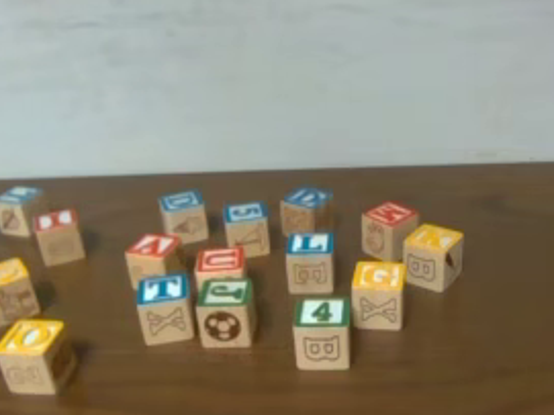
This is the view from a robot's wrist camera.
Centring the block at (x=33, y=352) horizontally in the photo means moving it to the right.
To be horizontally centred in the photo, the cube at (x=432, y=246) would need to move left.
In image terms, the vertical direction the block at (x=33, y=352) must move to reach the cube at (x=432, y=246) is up.
